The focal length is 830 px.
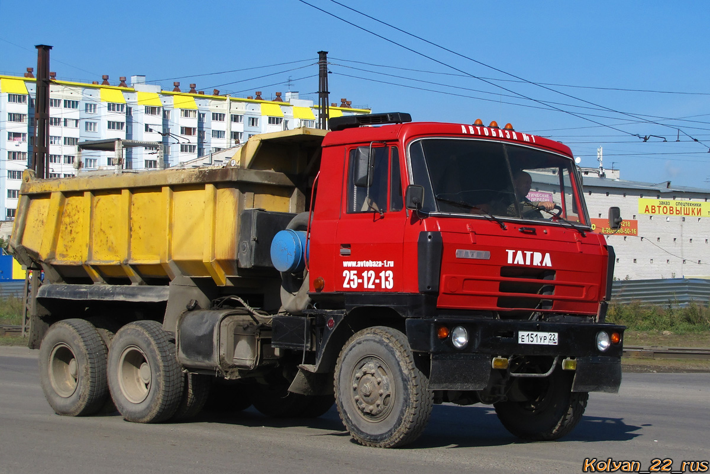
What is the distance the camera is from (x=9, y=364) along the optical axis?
18.0 metres

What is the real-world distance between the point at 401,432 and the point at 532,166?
2800 millimetres

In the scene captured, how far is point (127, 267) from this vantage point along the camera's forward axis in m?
9.84

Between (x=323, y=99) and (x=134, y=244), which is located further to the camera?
(x=323, y=99)

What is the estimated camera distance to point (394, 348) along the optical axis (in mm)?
6887

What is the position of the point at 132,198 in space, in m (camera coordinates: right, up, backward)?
(-2.65, 0.45, -9.83)

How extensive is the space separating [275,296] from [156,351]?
55.6 inches

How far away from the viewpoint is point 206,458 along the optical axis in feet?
22.0

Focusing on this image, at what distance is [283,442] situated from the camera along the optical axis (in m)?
7.63

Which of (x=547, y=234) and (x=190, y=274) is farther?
(x=190, y=274)

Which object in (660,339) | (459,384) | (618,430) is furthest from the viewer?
(660,339)

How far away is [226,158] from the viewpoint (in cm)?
935

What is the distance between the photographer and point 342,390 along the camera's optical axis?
7273mm

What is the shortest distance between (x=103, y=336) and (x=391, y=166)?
15.4 feet

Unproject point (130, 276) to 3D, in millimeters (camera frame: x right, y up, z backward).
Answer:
(-2702, -473, -9930)

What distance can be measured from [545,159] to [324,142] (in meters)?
2.14

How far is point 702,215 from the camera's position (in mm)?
60594

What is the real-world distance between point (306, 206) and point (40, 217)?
3961 mm

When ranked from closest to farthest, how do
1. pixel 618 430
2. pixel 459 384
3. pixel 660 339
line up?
pixel 459 384 < pixel 618 430 < pixel 660 339

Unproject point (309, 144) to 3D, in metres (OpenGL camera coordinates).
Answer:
(-0.50, 1.02, -9.06)

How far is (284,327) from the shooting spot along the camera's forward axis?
8.07 m

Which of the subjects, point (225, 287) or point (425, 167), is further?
point (225, 287)

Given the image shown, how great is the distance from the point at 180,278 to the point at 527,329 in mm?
4126
